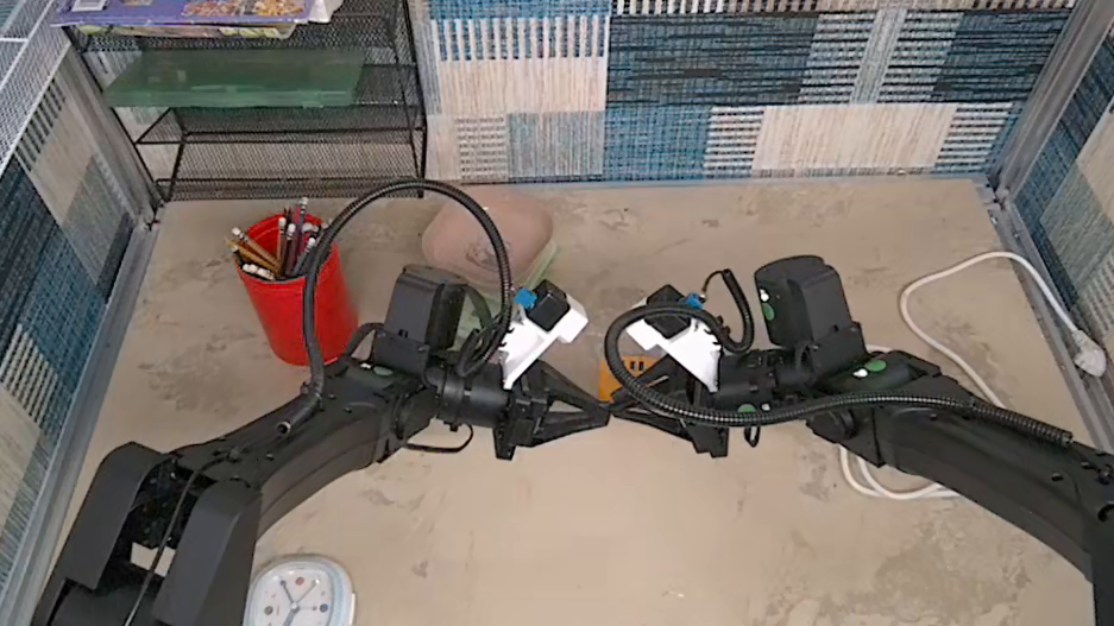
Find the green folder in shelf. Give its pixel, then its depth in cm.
(158, 77), 100.8 cm
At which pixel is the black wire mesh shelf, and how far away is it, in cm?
(334, 103), 95.1 cm
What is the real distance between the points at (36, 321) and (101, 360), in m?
0.122
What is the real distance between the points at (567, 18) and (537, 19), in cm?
3.6
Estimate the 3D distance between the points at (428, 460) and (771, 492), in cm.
36.8
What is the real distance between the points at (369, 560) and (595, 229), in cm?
50.7
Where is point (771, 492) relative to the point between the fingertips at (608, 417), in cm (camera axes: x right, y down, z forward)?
18.2, 10.1, 13.4
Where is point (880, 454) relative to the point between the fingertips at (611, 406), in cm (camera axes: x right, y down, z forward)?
17.8, 0.8, -17.8
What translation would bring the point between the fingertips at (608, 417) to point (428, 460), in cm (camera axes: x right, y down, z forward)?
-18.4, 7.2, 16.1
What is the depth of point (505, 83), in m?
1.147
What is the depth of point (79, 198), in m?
1.115
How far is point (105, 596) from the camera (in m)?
0.484
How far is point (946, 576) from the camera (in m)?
0.894
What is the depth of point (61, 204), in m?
1.075
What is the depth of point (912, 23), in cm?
108.9
